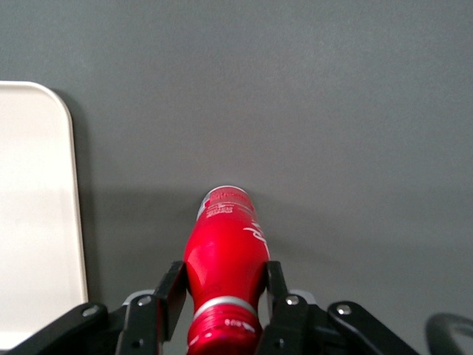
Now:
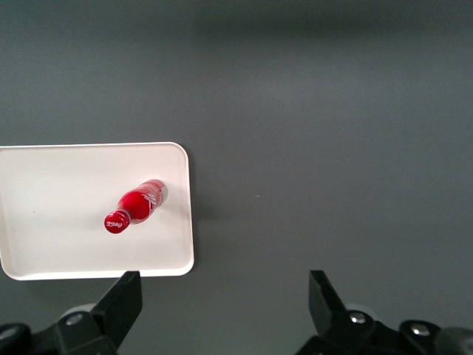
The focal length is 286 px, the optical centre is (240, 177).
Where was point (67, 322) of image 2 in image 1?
on the gripper
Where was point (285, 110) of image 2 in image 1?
[281, 23]
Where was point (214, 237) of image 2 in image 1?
[131, 281]
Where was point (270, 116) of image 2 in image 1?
[249, 35]
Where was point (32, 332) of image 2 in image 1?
on the gripper
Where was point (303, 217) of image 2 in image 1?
[309, 252]
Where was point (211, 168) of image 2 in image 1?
[123, 144]
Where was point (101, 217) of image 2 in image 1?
out of view
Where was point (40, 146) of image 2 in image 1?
out of view
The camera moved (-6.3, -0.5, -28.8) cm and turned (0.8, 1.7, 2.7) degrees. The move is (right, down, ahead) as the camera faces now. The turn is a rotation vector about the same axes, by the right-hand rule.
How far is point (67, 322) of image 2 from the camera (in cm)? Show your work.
Match in image 1: it moves with the camera, so can't triangulate
Estimated depth ~ 9.7 cm
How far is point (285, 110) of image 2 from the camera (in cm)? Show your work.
Match in image 1: (281, 23)
Lens distortion: small
With the camera's turn undone = (281, 23) rotated by (-0.8, -1.7, -2.7) degrees = (265, 27)
Parallax in y = 27 - 110 = -83 px
Pixels from centre = 27 - 177 = -150 px
Depth = (focal length * move down - pixels from centre * move ahead) / parallax = (286 * (-0.5) - (-150) * (-28.8)) / (-83) = (-143 - 4320) / (-83) = -4463 / (-83) = 53.8 cm
